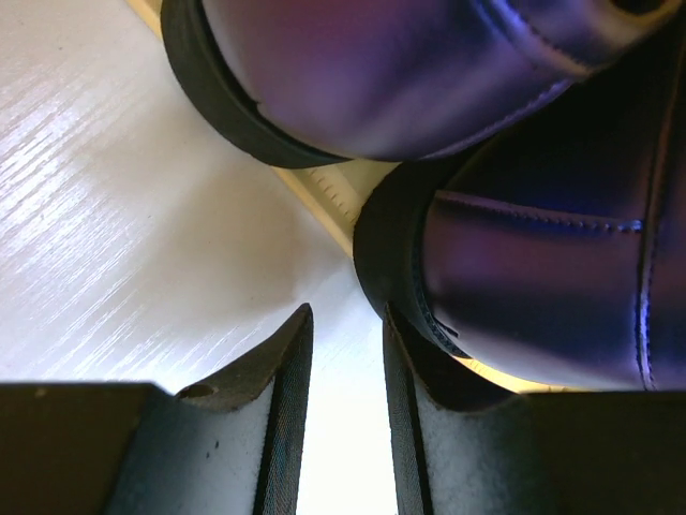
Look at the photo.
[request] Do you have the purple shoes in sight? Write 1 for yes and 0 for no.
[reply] 1
